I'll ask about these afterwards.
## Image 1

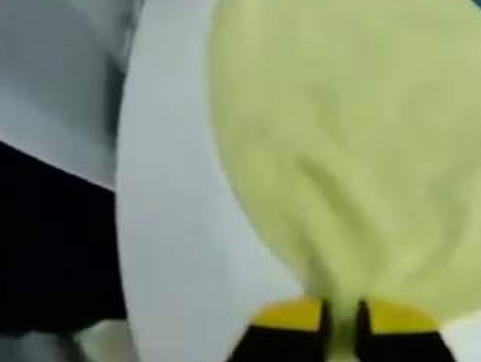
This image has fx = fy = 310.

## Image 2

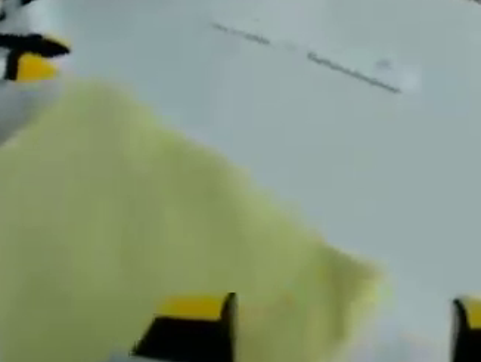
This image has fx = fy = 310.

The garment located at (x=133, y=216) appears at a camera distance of 195 mm.
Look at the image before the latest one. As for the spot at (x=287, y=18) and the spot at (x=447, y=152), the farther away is the spot at (x=287, y=18).
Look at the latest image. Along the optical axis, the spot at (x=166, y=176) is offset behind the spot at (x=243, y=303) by 69 mm.
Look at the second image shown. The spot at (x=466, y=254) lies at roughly 143 mm from the camera.
